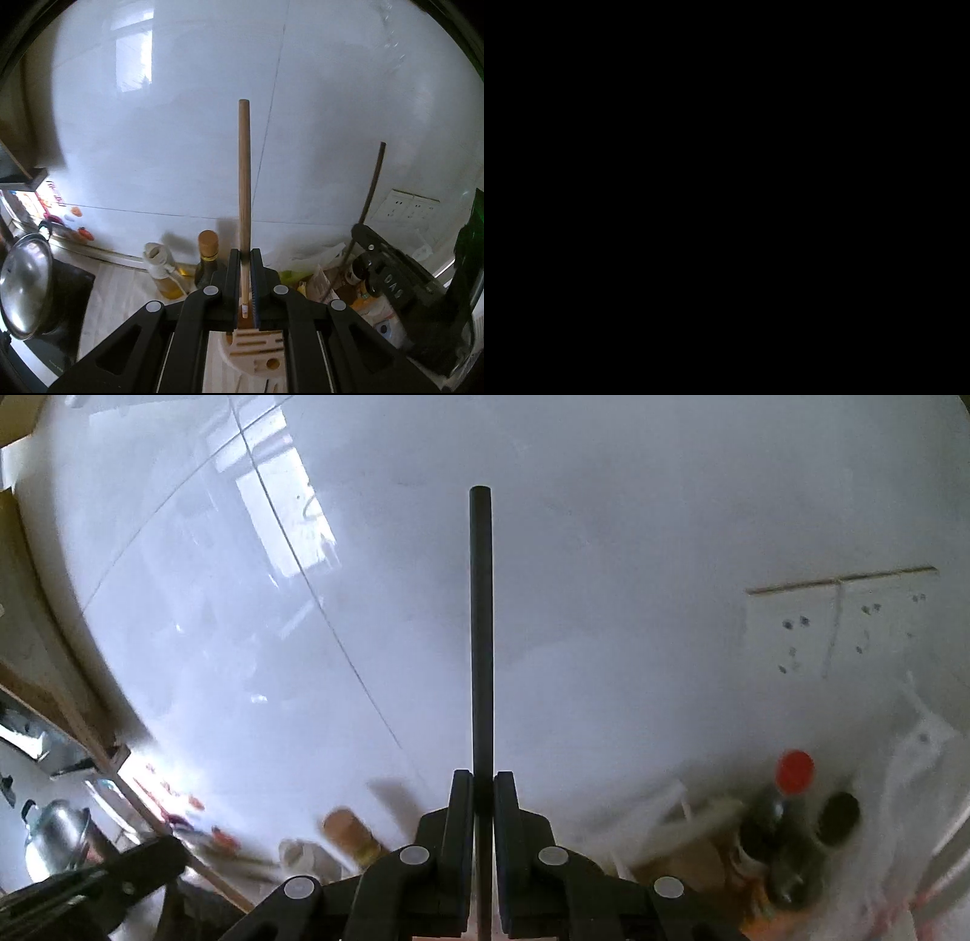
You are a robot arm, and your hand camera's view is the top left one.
Input: Find the distance between the bare white wall near (181, 121) and the camera. Answer in inches. Roughly is fine. Digits only.
Output: 8
Input: please estimate depth for the spot at pixel (286, 72)
Answer in inches. Roughly is fine. Digits only.
Output: 6
Input: What's the camera's distance to the slotted utensil holder near (257, 348), in inches? Roughly is fine. Digits only.
Output: 8
Input: Depth of the spot at pixel (332, 78) from the viewer, in inches? Roughly is fine. Digits only.
Output: 6
Input: Along the viewing direction, how far away is the spot at pixel (371, 189), in inches? Roughly is fine. Digits only.
Output: 11
Input: Next: the spot at pixel (374, 228) or the spot at pixel (90, 168), which is closer to the camera?
Output: spot at pixel (90, 168)
Input: What's the 3D distance the slotted utensil holder near (257, 348) to the bare white wall near (181, 121), in inches? Roughly is fine. Digits only.
Output: 13
